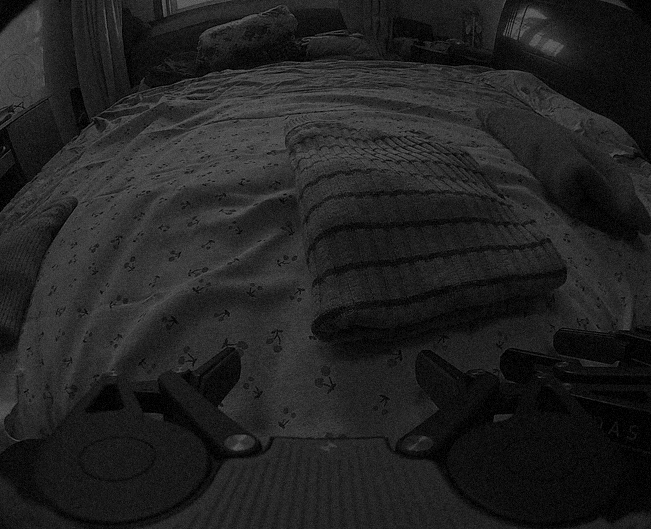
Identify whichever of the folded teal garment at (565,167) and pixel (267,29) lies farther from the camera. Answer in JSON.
{"answer": "pixel (267,29)"}
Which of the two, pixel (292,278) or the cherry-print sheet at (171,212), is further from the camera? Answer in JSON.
{"answer": "cherry-print sheet at (171,212)"}
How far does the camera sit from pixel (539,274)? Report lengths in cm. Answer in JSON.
{"answer_cm": 18.1}
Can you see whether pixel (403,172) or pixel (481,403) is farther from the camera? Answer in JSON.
{"answer": "pixel (403,172)"}
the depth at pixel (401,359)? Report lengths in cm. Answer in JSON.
{"answer_cm": 18.6}
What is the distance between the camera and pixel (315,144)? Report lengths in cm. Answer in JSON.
{"answer_cm": 28.3}
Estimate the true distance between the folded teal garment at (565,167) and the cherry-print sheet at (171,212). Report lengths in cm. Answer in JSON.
{"answer_cm": 44.8}
